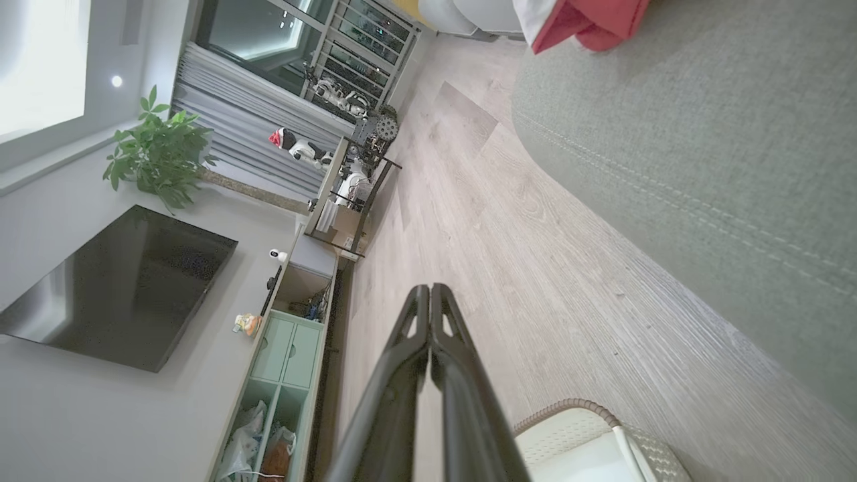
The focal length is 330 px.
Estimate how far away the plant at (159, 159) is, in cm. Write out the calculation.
Real span ≈ 76.0 cm
Opposite edges: (139, 189), (191, 114)
Span in pixels = √((191 − 139)² + (189 − 114)²) = 91 px
Distance = focal length × real span ÷ span in pixels = 330 × 76.0 ÷ 91 = 275.6 cm
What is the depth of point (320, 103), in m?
3.594
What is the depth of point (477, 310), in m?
0.927
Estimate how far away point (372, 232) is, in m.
2.514
